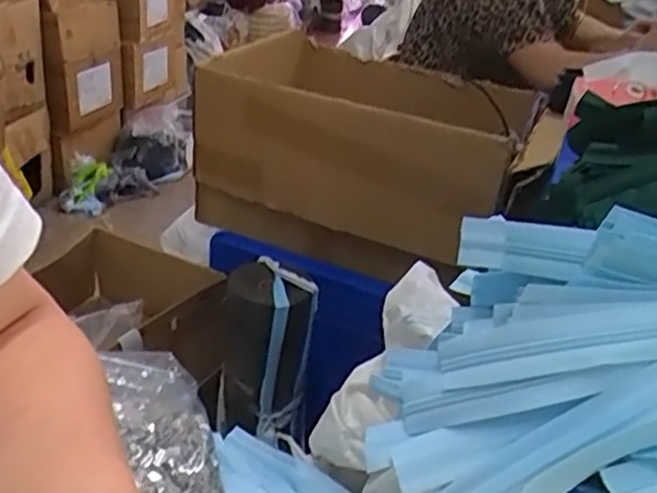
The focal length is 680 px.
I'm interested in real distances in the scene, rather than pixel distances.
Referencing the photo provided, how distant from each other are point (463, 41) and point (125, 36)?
1.21 m

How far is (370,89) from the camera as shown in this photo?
1.30 metres

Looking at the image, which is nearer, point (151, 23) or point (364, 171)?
point (364, 171)

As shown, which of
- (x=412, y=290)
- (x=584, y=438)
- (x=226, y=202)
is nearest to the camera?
(x=584, y=438)

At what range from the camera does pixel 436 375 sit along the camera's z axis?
1.368 ft

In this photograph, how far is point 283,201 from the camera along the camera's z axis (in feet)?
3.52

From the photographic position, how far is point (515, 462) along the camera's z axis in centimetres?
38.7

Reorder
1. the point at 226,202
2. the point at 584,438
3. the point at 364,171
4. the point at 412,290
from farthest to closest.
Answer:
the point at 226,202 → the point at 364,171 → the point at 412,290 → the point at 584,438

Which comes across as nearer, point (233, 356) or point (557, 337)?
point (557, 337)

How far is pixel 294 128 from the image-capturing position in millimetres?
1029

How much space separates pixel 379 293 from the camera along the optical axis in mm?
1077

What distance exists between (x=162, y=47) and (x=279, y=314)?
156.2 cm

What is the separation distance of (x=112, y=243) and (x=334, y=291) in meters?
0.45

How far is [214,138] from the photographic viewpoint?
1.09m

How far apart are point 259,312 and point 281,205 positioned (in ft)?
0.61

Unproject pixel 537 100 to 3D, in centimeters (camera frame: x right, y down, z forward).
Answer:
(35.4, -24.7, 114.5)

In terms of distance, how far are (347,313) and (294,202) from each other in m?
0.21

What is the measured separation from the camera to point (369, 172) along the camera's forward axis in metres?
1.01

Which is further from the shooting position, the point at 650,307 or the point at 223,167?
the point at 223,167

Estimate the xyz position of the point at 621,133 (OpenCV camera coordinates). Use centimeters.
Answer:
(25.1, -9.7, 58.0)

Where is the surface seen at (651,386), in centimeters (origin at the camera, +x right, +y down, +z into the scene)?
(18.3, 7.9, 38.4)

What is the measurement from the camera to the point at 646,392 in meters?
0.38

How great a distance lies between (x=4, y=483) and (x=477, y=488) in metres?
0.25
